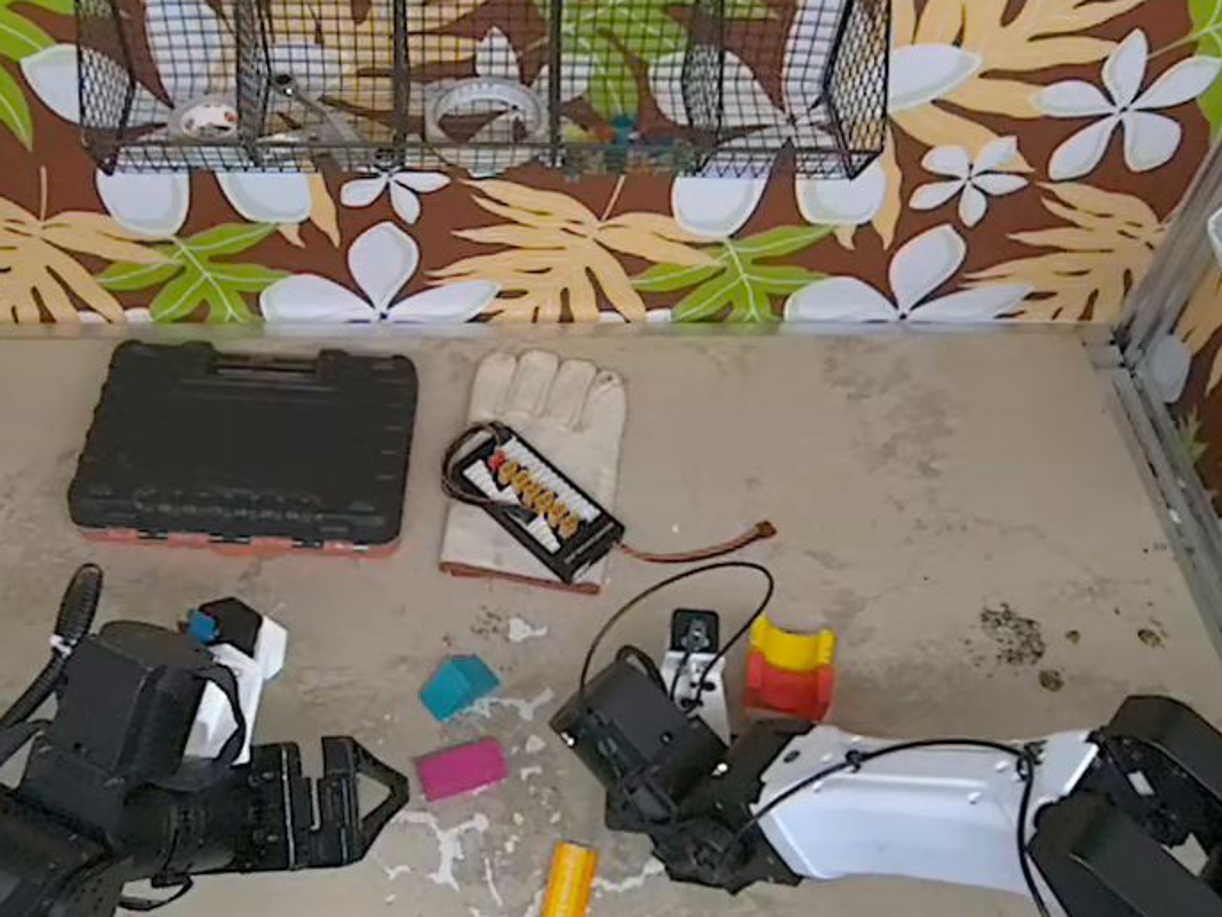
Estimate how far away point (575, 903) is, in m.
0.88
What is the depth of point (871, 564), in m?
1.07
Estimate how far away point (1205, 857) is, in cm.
52.6
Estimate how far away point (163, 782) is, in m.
0.63
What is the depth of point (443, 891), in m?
0.90
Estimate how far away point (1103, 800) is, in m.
0.53
